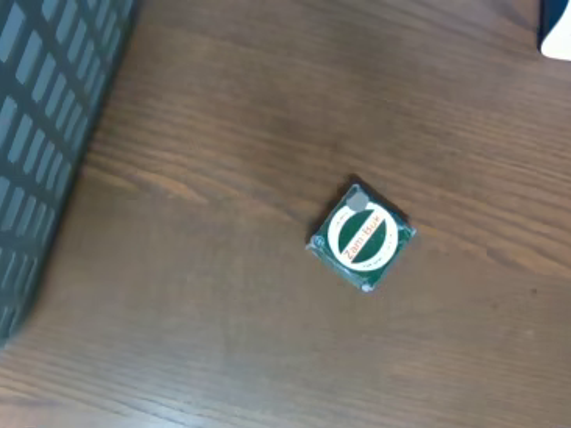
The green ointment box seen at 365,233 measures 0.065 meters across.
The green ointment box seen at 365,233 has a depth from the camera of 0.405 meters.
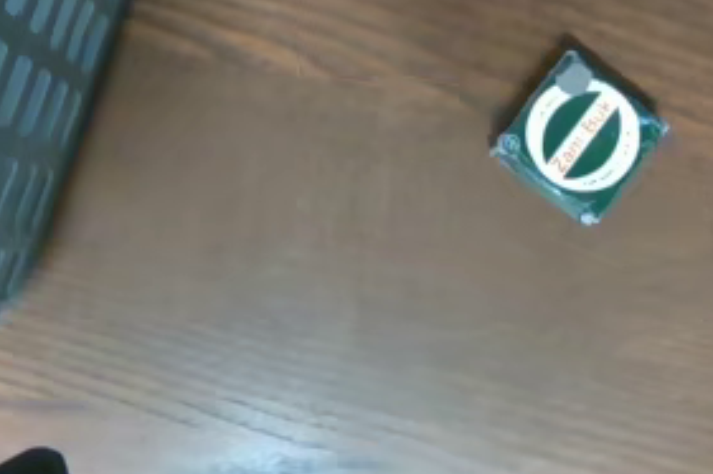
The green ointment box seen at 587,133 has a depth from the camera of 0.405 meters.
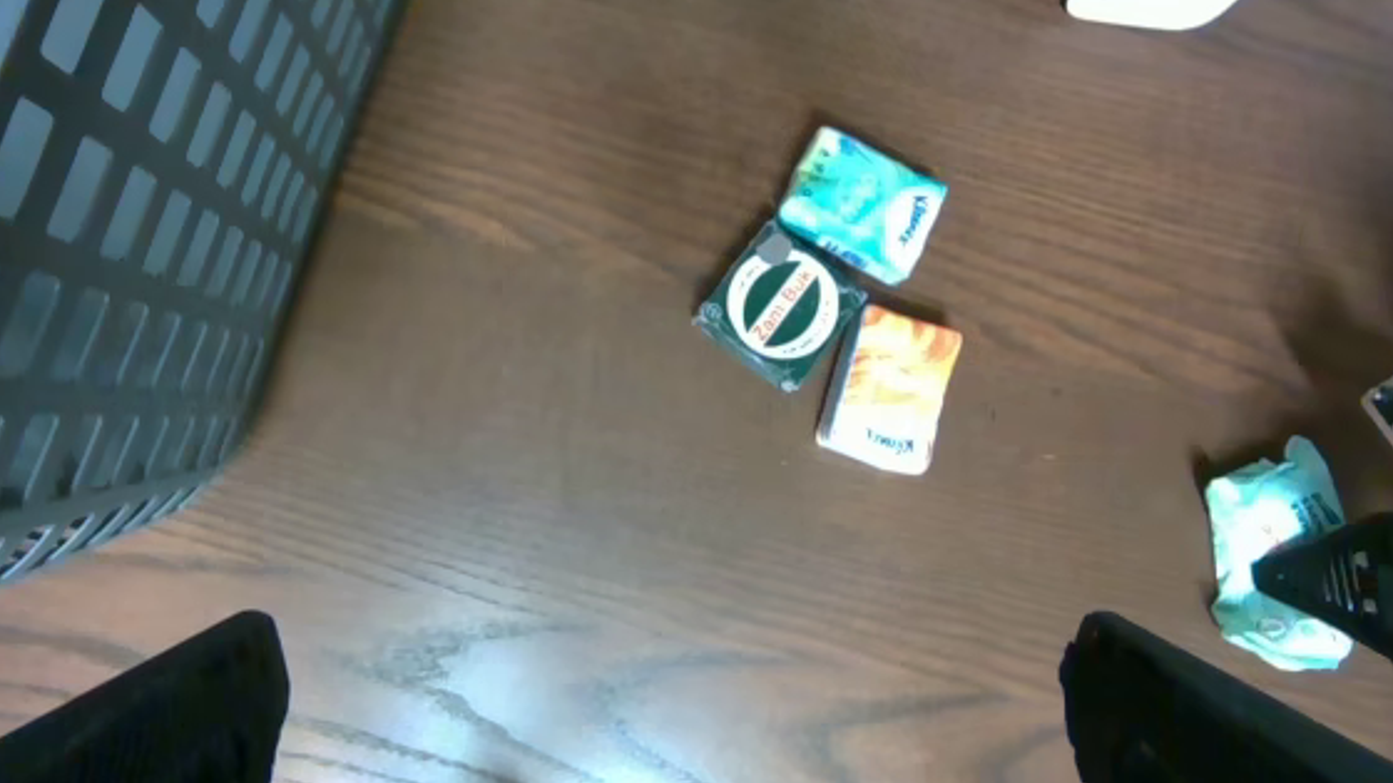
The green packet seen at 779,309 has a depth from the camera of 0.400 meters.
